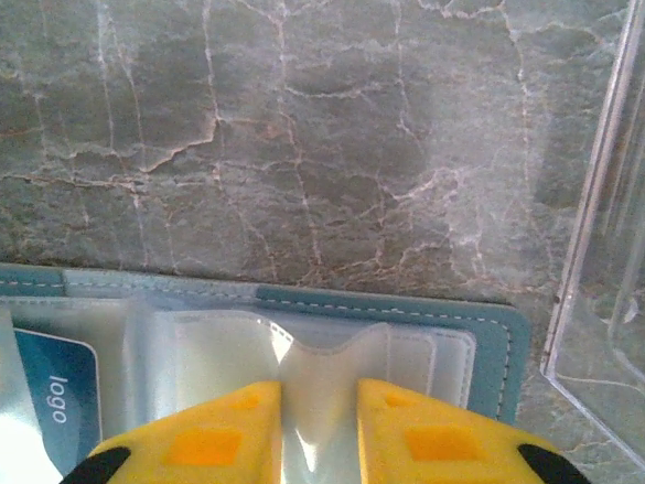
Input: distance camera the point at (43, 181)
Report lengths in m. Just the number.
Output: 0.092
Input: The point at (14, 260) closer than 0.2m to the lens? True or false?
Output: true
